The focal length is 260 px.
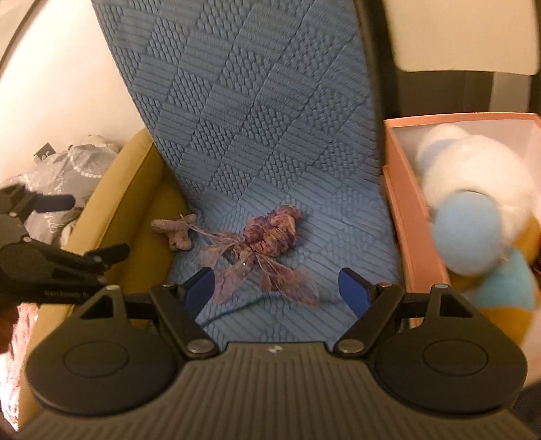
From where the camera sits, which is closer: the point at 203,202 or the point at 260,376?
the point at 260,376

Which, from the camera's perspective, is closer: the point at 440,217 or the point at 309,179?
the point at 440,217

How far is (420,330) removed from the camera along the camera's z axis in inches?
2.28

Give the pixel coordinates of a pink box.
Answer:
(407, 204)

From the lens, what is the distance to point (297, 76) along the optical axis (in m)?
0.290

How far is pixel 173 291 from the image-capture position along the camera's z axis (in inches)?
3.90

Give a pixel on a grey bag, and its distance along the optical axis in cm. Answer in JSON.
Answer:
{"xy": [69, 170], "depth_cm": 49.2}

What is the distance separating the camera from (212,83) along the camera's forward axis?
316 mm

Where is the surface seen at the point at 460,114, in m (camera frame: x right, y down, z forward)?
(0.255, -0.144, 0.255)

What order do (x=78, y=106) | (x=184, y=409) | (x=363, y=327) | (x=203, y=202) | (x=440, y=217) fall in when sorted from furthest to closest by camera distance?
1. (x=78, y=106)
2. (x=203, y=202)
3. (x=440, y=217)
4. (x=363, y=327)
5. (x=184, y=409)

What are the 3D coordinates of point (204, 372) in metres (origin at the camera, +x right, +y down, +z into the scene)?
(-0.015, 0.034, 0.048)

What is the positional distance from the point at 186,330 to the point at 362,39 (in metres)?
0.328

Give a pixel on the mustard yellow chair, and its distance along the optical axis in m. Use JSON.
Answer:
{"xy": [134, 191], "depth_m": 0.340}

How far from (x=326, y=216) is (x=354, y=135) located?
0.125 meters

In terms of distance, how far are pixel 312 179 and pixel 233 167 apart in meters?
0.129

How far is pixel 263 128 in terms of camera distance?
0.353 metres

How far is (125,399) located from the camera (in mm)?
37

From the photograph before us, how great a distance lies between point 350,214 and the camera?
35.9cm

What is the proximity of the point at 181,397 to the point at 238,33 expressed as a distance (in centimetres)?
34.9

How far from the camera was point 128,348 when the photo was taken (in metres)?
0.052
